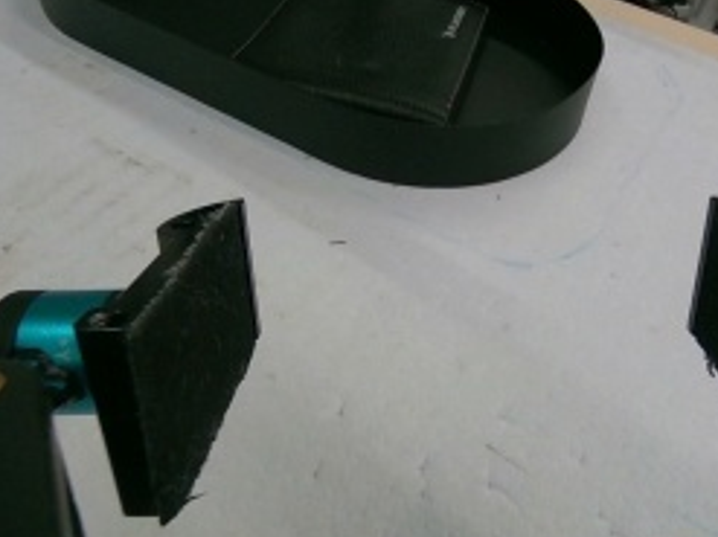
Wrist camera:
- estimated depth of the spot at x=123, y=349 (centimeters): 7.4
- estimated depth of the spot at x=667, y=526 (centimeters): 15.8
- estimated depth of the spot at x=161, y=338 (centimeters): 8.2
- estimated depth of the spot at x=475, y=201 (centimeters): 24.0
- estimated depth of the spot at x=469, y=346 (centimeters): 19.6
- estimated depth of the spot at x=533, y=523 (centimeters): 15.9
